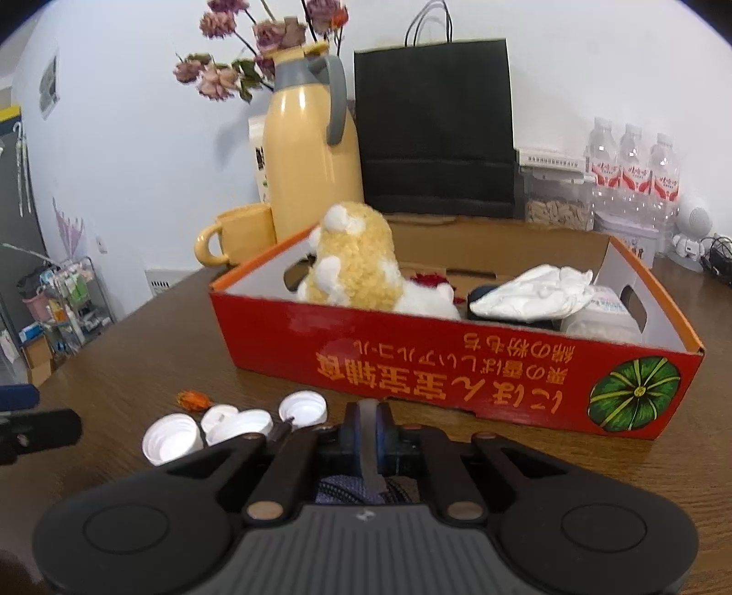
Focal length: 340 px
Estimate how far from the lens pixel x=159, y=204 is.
91.2 centimeters, roughly.

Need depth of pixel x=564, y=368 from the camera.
Somewhere near 15.6 centimeters.

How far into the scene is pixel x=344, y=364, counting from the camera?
The camera is 21.3 centimeters from pixel x=344, y=364.

